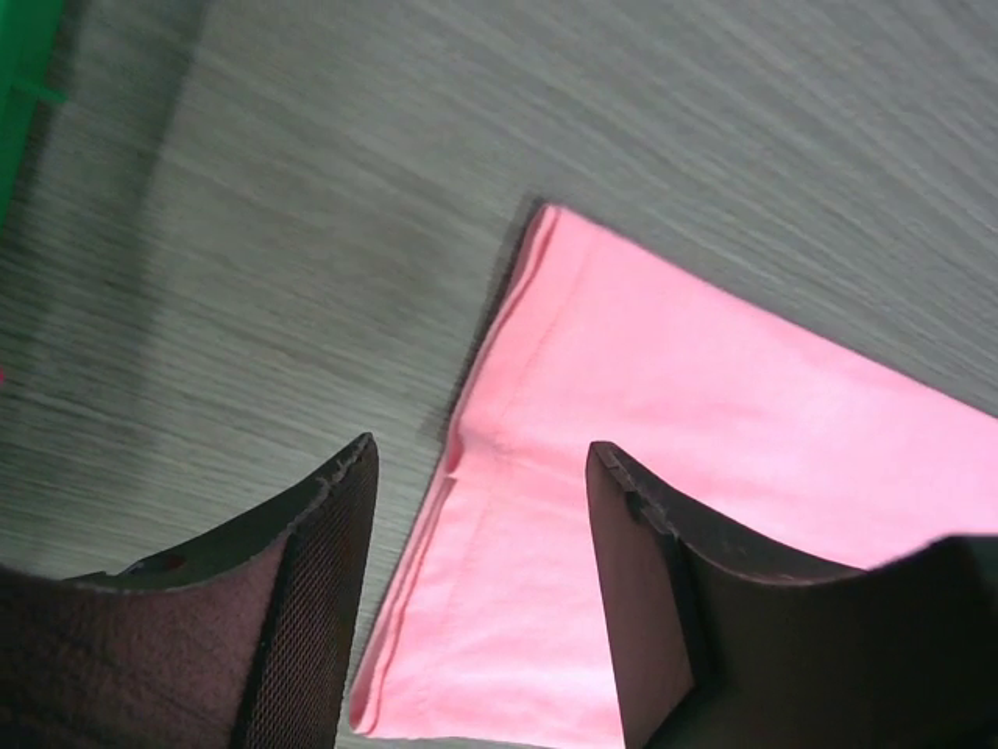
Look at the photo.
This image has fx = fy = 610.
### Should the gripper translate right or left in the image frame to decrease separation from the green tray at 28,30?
left

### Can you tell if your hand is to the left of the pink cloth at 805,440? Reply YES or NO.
YES

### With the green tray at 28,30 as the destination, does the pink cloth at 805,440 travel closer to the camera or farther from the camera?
closer

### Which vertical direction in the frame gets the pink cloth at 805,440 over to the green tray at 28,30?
up

